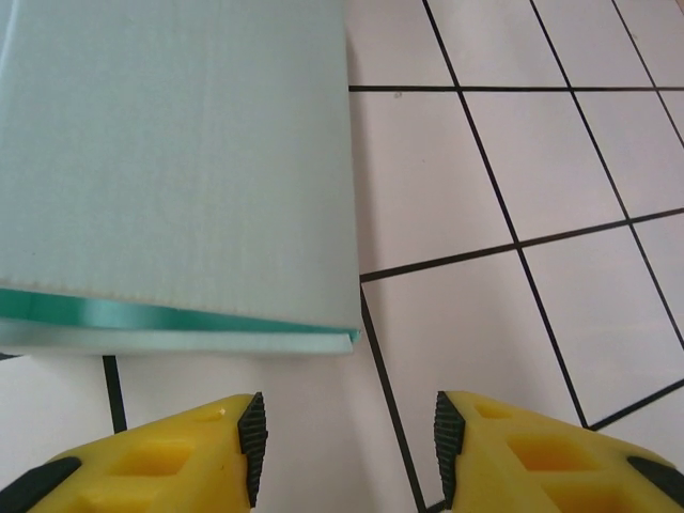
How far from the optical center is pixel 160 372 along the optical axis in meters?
0.150

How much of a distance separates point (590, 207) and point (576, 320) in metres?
0.078

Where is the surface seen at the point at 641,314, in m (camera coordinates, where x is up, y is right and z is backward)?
(-0.032, 0.179, -0.249)

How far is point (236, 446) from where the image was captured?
0.078 metres

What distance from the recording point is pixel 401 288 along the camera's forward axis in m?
0.196

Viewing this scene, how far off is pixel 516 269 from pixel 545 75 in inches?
5.96

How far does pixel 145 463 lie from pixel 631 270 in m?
0.282

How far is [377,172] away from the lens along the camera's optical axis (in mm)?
211

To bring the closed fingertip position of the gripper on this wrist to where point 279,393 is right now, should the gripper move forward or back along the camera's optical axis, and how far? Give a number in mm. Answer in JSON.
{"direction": "forward", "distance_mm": 70}

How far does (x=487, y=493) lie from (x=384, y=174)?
0.166 m

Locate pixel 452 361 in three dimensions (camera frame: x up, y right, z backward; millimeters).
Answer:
(-46, 51, -194)

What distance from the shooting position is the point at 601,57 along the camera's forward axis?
0.317m

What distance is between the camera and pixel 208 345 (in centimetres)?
14.1

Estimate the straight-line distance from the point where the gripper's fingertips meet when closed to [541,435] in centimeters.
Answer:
3.9

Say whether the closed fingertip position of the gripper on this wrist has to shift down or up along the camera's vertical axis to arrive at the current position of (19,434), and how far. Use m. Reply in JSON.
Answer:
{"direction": "down", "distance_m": 0.020}

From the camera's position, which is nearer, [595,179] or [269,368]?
[269,368]

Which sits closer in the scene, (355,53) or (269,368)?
(269,368)

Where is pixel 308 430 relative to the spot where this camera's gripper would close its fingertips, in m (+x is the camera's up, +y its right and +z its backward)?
(-0.031, -0.015, -0.070)

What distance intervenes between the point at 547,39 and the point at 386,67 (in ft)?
0.489

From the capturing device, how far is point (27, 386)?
0.135 m

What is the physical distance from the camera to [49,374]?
138 mm

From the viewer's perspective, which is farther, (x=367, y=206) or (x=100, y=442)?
(x=367, y=206)

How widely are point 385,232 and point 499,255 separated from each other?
0.067 metres

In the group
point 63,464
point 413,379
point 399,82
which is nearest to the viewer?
point 63,464

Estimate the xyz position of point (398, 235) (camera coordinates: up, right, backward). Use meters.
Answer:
(0.012, 0.027, -0.204)

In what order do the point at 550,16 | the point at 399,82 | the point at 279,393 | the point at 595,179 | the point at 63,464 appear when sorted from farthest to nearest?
the point at 550,16 → the point at 595,179 → the point at 399,82 → the point at 279,393 → the point at 63,464

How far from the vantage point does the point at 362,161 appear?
21.0cm
